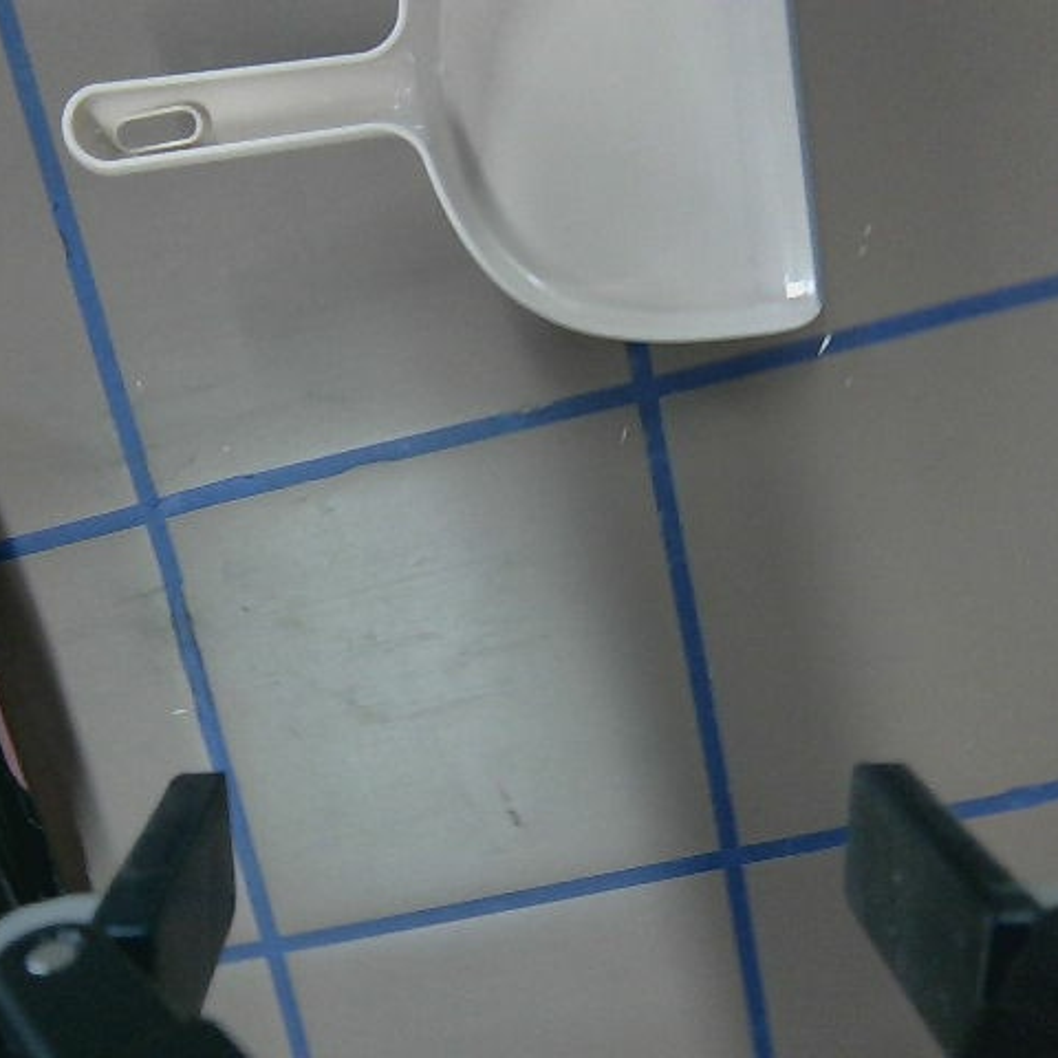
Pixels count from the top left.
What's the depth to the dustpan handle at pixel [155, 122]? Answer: 14.7 inches
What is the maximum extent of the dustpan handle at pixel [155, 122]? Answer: 5.2 inches
